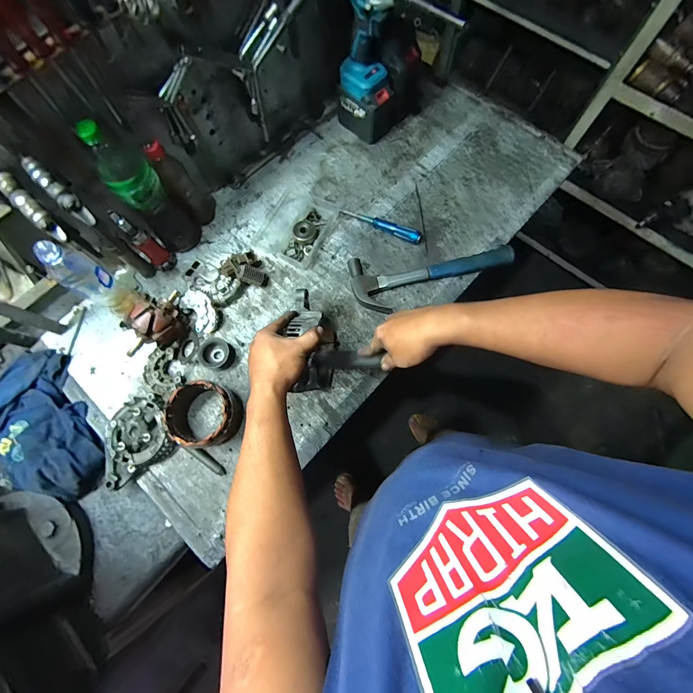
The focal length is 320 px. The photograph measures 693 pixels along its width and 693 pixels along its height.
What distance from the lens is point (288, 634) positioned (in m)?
0.273

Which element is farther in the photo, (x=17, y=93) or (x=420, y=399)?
(x=420, y=399)

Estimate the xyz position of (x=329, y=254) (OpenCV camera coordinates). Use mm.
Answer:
(-36, -198, 698)

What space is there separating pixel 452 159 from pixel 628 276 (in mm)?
1296

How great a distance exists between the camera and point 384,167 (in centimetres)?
75.5

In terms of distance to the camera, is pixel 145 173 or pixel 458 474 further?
pixel 145 173

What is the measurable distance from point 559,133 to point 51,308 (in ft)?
6.401

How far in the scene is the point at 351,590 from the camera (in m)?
0.310

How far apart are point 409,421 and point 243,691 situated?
50.70 inches

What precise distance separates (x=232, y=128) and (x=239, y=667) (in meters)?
0.844

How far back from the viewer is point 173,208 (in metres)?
0.638

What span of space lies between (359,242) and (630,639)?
67.1cm

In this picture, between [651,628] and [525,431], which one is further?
[525,431]

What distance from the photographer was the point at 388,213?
0.721m

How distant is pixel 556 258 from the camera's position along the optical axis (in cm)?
158.7

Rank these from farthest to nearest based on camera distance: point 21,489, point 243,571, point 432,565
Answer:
point 21,489 > point 243,571 > point 432,565

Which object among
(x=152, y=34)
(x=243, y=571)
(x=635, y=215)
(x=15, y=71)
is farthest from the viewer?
(x=635, y=215)

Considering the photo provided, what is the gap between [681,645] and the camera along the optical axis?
146 mm

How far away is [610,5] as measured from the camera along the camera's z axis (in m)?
1.124

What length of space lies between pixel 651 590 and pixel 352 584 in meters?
0.237

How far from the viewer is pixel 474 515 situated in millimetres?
284

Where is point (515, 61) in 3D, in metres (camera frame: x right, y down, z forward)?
(0.709, -1.198, 1.353)

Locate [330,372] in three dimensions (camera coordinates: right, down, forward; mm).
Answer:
(-31, 50, 621)
